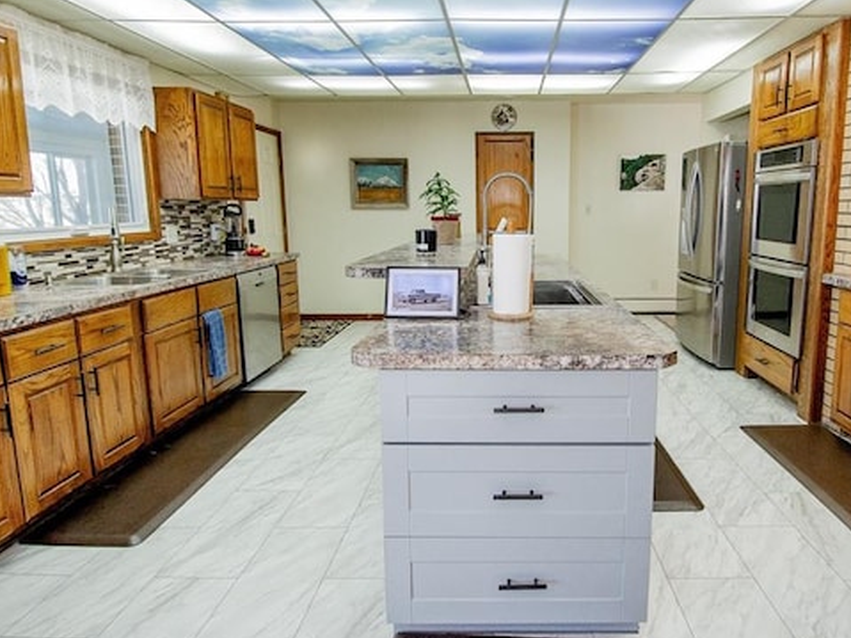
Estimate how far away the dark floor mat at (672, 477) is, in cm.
248.0
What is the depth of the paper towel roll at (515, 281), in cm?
176.0
